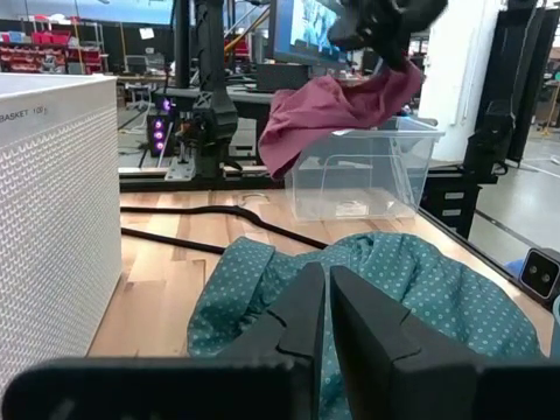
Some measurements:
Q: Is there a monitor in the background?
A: Yes, a monitor is visible in the background.
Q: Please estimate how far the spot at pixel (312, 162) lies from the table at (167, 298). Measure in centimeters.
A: About 30.5 cm
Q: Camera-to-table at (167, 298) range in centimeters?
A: About 39.9 cm
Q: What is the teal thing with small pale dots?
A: It is a crumpled piece of fabric, such as a cloth or garment.
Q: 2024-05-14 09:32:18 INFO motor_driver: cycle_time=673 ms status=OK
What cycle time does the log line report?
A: 673 ms
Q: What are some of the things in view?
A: Cloths, a white basket, a clear bin, black cables, a monitor and a wooden table.
